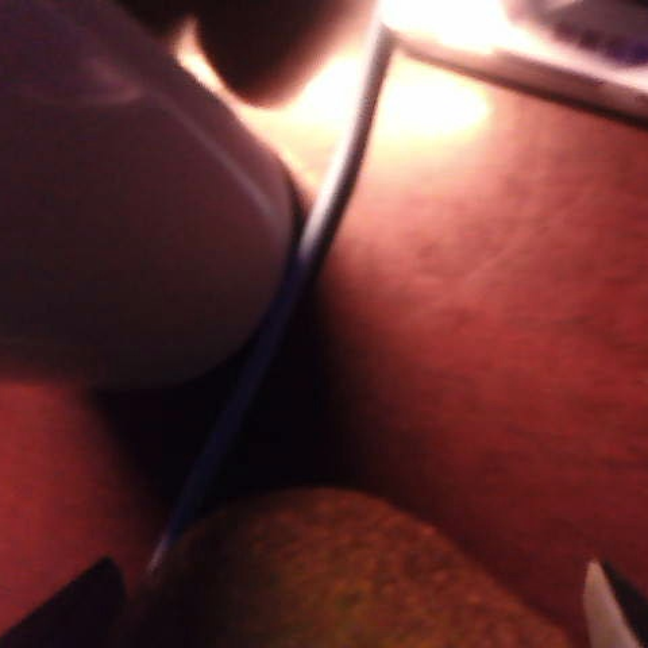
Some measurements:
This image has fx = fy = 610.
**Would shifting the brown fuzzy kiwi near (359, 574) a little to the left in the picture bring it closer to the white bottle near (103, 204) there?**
yes

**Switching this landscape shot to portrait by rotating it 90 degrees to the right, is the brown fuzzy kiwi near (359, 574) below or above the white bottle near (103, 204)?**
below

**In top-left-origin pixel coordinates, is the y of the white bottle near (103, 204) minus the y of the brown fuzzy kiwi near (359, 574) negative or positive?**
negative

